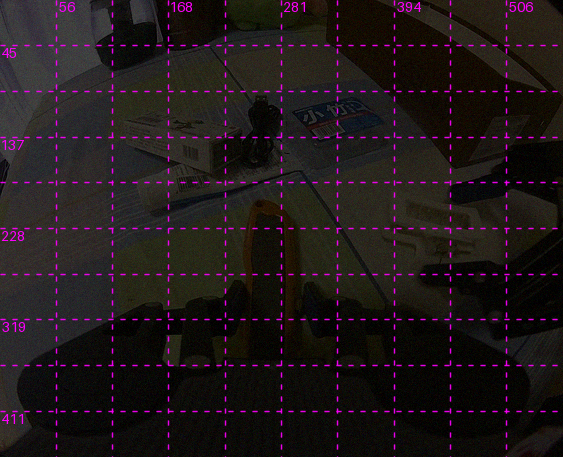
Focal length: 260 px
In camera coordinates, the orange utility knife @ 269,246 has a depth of 163 millimetres.
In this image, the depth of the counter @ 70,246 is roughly 187 millimetres.
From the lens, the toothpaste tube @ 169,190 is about 191 millimetres away.
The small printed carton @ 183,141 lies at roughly 191 millimetres from the camera.
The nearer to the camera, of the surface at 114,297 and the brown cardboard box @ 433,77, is the surface at 114,297.
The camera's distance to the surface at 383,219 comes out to 200 millimetres.
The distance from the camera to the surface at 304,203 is 210 millimetres.
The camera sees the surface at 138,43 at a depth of 343 millimetres.
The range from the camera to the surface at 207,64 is 349 millimetres.
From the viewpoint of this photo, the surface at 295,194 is 215 millimetres away.
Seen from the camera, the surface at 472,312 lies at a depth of 155 millimetres.
